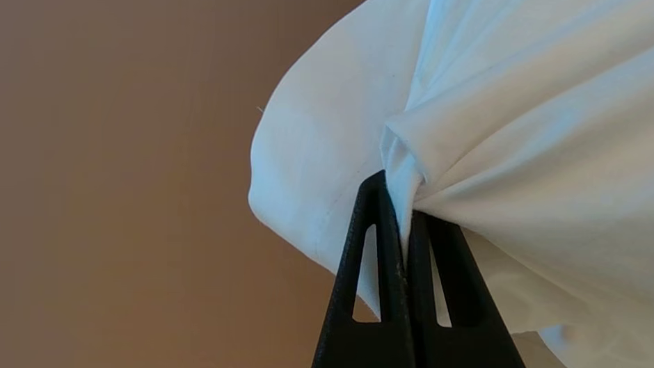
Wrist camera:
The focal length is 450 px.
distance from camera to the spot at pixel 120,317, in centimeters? 73.2 centimeters
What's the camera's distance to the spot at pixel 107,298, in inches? 28.4 inches
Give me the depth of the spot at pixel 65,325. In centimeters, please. 69.2 centimeters
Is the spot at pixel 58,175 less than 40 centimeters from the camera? nope
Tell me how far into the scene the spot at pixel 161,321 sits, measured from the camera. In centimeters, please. 77.2 centimeters
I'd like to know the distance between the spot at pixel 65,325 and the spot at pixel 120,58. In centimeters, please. 41.3 centimeters
